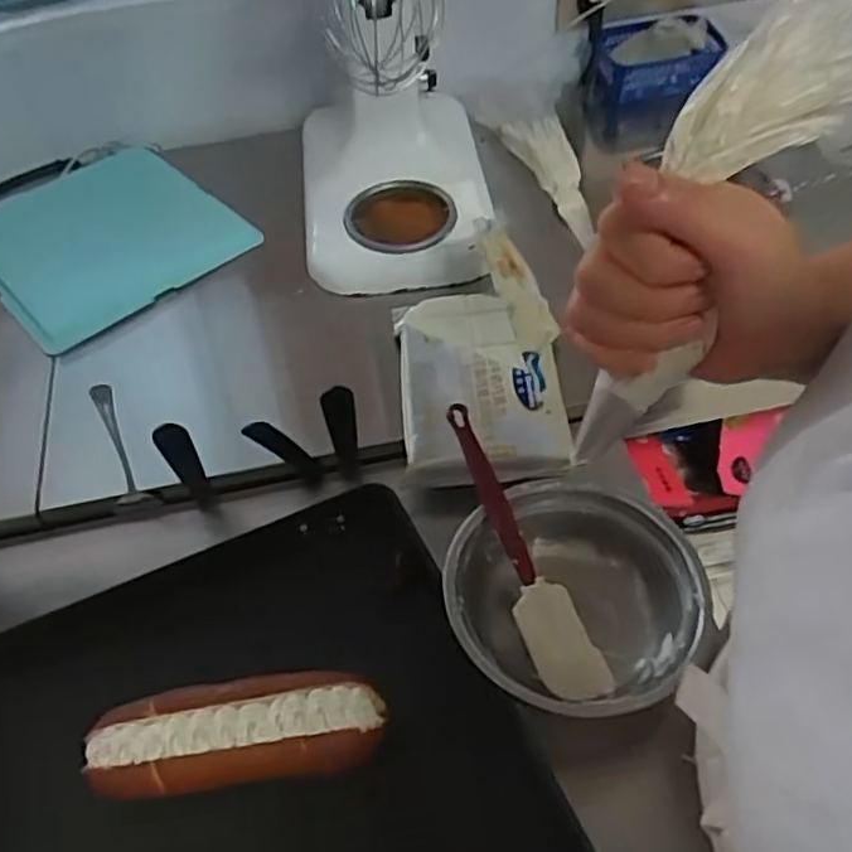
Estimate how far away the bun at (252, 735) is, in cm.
58.1
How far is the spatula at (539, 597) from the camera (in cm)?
63.9
